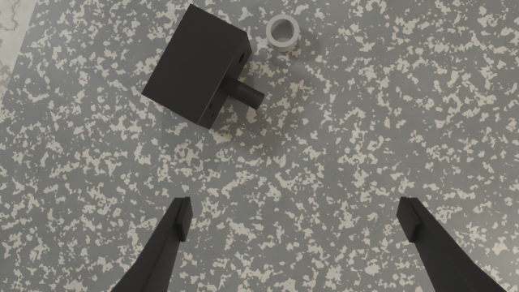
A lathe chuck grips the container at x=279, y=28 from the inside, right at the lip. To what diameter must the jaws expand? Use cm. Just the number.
2
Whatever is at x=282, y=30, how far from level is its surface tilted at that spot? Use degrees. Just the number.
2
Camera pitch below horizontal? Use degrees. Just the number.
86
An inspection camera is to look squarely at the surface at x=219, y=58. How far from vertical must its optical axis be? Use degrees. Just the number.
0
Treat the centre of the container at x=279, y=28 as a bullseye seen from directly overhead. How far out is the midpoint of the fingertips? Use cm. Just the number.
14
